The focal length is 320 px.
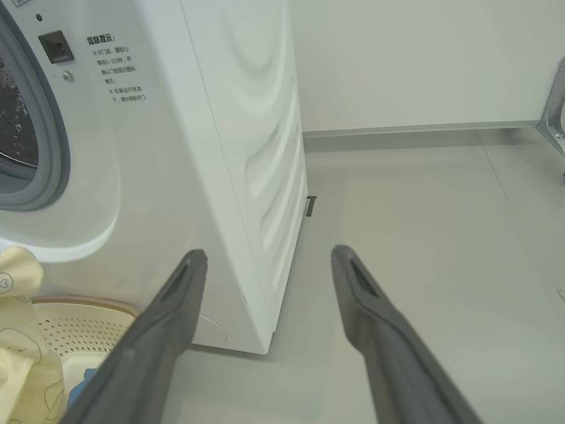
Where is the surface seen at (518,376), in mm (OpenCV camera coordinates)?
(338, 235, 442)

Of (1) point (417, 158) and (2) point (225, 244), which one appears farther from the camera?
(1) point (417, 158)

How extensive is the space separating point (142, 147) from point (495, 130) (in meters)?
1.006

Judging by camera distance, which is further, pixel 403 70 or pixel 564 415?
pixel 403 70

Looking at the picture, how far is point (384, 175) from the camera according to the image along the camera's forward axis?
0.843 metres

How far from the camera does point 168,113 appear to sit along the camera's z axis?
0.235 metres

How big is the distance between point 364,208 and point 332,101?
29.7 centimetres

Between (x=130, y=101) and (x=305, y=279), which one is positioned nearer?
(x=130, y=101)

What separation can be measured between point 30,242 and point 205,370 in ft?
1.096

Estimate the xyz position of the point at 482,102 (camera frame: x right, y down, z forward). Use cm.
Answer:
(49.6, -27.1, 77.9)

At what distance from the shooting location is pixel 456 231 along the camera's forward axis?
664 mm

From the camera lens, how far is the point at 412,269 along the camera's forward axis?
60.7cm

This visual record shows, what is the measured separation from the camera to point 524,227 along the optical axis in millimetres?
645

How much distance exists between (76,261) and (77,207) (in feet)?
0.295

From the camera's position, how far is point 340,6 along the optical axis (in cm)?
68.8

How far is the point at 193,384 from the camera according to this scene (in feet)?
1.622

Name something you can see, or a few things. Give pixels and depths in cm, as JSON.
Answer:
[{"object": "white panel", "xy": [436, 51], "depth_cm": 72.0}]

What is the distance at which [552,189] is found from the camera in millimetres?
712
